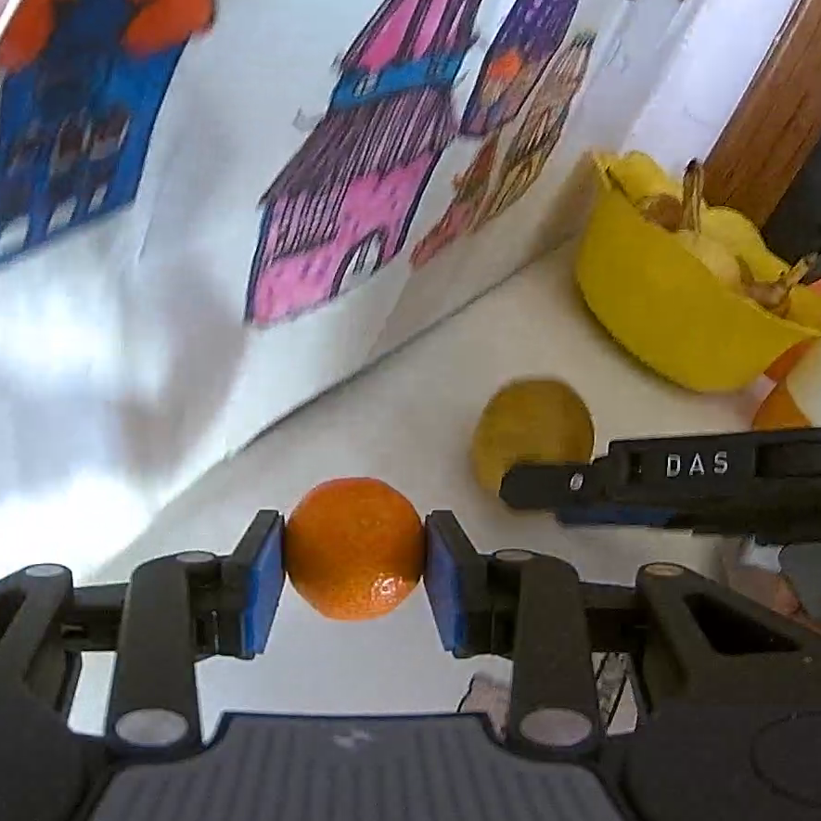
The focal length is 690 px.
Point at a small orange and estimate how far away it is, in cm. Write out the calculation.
Location: (355, 536)
Edge pixels: (354, 478), (354, 620)
Span in the image = 620 − 478 = 142 px
Physical span ≈ 3.0 cm
Depth = focal length × physical span / span in the image = 690 × 3.0 / 142 = 14.6 cm
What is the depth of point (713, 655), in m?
0.067
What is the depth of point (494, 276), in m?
0.412
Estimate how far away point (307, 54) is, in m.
0.131
